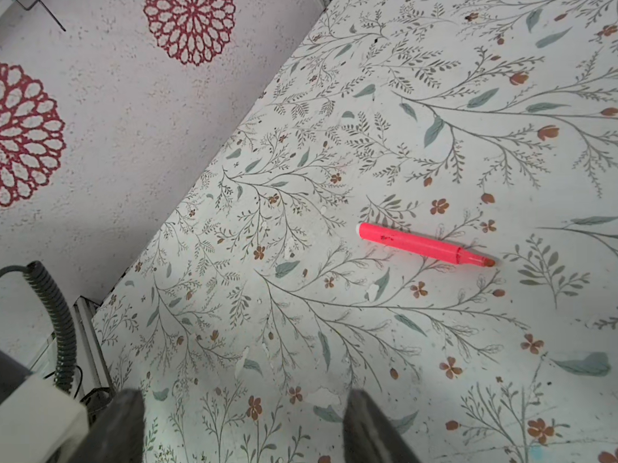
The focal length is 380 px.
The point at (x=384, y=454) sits 7.9 cm from the camera.
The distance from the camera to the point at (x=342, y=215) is 43.4 cm.
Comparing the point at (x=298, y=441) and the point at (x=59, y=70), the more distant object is the point at (x=59, y=70).
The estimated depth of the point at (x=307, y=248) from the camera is 43.7 cm.
